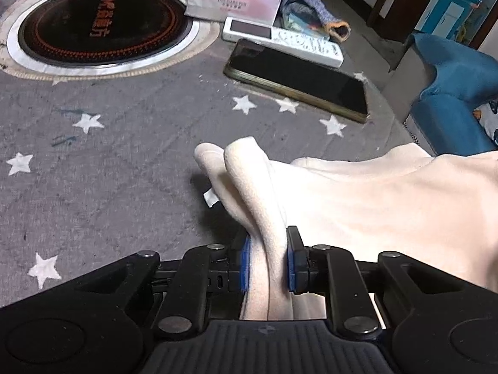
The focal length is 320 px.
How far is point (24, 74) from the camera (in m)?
0.24
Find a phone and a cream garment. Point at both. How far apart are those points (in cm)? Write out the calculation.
Phone: at (312, 83), depth ≈ 34.3 cm
Cream garment: at (438, 211), depth ≈ 19.6 cm
Gap in the image plane ≈ 13.7 cm
Depth gap = 34.3 − 19.6 = 14.7 cm
Straight-line distance = √(gap in the image plane² + depth gap²) = √(13.7² + 14.7²) = 20.1 cm
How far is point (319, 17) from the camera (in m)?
0.42
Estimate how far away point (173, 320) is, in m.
0.06
